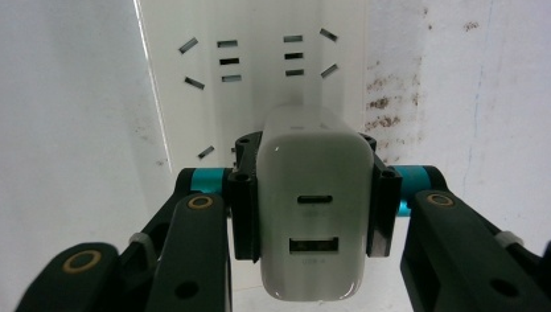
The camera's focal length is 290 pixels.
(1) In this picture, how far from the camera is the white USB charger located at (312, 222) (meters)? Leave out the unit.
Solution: 0.079
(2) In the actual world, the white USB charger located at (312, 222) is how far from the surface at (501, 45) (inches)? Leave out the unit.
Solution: 6.1
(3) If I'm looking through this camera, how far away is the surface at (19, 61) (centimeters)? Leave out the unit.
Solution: 12.3
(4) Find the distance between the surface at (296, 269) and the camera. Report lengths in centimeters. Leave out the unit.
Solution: 8.2
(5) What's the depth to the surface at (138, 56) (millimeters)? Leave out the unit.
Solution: 129
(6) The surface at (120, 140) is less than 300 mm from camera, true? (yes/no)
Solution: Yes.
